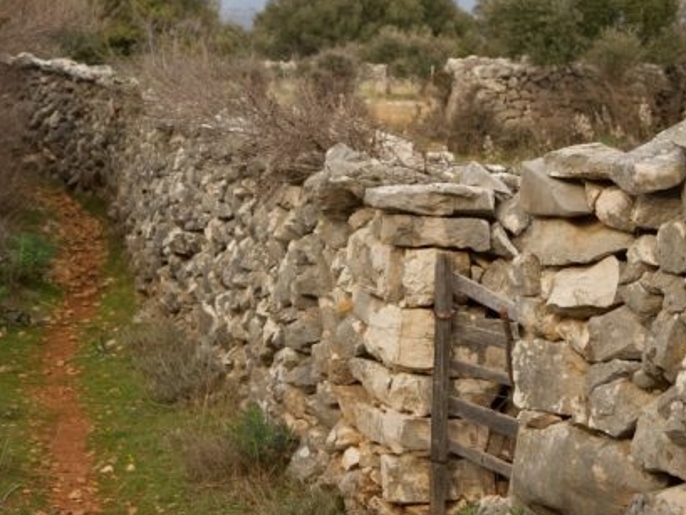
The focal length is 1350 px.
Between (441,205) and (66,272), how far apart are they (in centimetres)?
981

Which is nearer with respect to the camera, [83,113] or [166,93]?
[166,93]

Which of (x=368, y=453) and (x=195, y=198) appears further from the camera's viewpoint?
(x=195, y=198)

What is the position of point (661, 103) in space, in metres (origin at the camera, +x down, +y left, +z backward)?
(-2.59, -5.35, -22.35)

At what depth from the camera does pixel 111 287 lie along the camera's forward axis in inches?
664

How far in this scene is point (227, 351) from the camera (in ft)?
41.0

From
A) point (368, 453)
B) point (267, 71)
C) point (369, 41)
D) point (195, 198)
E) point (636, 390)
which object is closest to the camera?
point (636, 390)

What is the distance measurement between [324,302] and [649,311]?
158 inches

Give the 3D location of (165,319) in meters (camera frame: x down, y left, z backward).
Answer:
(0.67, 1.91, -14.74)

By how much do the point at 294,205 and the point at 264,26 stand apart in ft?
114

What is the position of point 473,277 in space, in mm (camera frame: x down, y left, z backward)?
(126, -821, -8438)

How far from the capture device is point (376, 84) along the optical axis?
2750 centimetres

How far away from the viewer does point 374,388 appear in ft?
29.1

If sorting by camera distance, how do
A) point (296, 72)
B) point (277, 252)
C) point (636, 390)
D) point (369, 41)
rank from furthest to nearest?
point (369, 41)
point (296, 72)
point (277, 252)
point (636, 390)

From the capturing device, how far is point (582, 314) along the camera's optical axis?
6852 millimetres

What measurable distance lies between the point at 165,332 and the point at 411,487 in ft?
18.8

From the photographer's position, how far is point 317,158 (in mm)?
10788

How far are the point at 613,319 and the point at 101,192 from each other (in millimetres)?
15101

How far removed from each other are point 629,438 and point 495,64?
52.8 ft

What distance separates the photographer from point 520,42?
75.4 ft

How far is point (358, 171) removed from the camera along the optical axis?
932 cm

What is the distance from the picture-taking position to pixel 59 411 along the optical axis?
1215 centimetres
